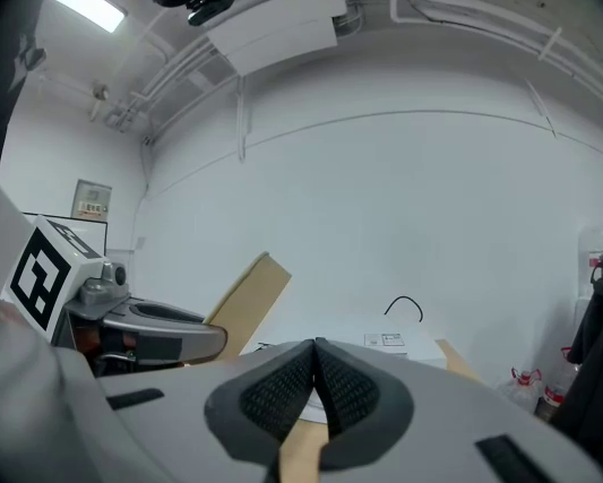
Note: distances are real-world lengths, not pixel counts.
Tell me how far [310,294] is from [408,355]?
2.276 ft

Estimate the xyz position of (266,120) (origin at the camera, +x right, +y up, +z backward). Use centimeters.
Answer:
(-27.4, 90.2, -113.7)

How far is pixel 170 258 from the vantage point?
4.578ft

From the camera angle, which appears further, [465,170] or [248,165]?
[248,165]

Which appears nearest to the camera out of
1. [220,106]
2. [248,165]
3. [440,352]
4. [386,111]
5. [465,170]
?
[440,352]

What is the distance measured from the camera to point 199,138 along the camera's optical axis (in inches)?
54.79

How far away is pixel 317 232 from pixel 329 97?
949 mm

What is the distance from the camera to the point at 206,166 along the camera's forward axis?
1303 mm

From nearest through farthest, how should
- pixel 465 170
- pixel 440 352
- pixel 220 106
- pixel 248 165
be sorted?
1. pixel 440 352
2. pixel 465 170
3. pixel 248 165
4. pixel 220 106

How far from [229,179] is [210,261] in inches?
24.30

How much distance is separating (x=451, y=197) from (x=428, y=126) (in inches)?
18.26

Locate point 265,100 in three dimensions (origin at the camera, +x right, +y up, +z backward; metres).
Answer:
(-0.311, 1.139, -1.168)

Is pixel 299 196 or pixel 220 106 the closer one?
pixel 299 196

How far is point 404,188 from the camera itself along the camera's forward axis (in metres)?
0.794

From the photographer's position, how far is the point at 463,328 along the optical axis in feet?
2.022

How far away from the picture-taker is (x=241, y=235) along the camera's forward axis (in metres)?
1.110

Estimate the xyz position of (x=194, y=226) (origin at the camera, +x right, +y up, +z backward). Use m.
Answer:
(-0.876, 0.127, -1.292)

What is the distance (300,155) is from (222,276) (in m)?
0.961

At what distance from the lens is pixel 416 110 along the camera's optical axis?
0.778m

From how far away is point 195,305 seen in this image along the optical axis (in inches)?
48.99

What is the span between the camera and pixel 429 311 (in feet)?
2.295

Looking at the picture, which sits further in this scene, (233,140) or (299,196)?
(233,140)

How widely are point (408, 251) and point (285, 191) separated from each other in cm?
77.4
